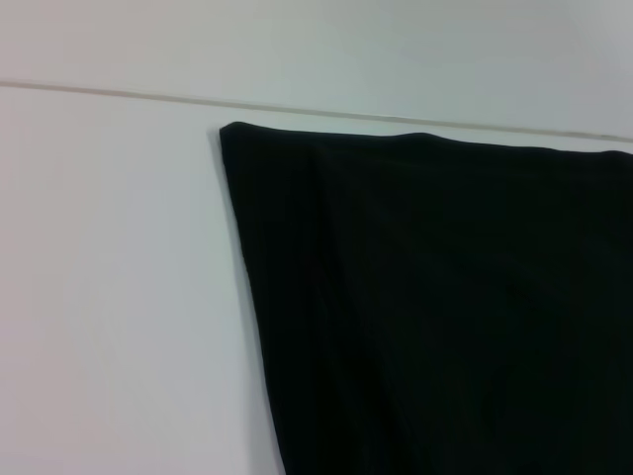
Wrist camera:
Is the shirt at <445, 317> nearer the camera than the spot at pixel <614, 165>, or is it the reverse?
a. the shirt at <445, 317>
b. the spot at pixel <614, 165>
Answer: a
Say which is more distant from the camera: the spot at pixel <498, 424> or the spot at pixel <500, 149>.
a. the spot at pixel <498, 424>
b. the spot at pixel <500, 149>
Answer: b
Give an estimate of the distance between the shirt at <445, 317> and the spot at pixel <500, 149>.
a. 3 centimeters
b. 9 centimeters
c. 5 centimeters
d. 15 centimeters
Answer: d
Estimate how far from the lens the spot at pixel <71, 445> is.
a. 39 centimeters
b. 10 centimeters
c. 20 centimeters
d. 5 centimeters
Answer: c
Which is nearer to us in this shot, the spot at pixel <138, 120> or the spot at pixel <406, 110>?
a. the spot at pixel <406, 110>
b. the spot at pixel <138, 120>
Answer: b
